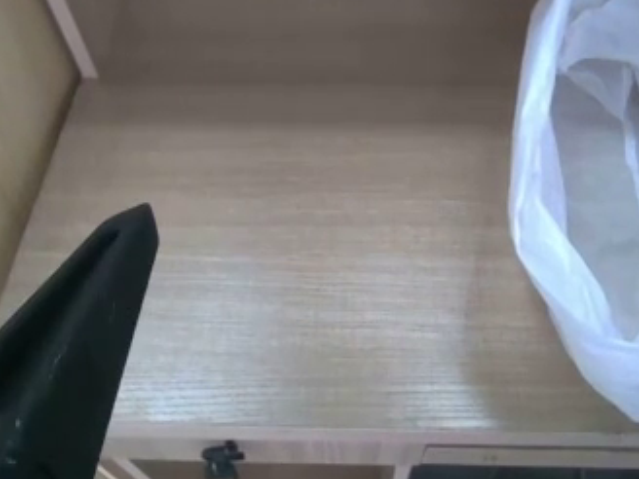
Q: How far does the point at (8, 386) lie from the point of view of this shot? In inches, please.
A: 3.4 inches, roughly.
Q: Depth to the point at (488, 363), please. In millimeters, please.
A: Estimated at 437 millimeters.
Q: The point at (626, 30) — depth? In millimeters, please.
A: It's roughly 519 millimeters from the lens.
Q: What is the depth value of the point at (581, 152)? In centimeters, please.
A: It's 54.2 centimeters away.
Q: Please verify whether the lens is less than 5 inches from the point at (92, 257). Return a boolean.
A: true
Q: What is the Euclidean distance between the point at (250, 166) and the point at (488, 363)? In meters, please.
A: The distance is about 0.246 meters.
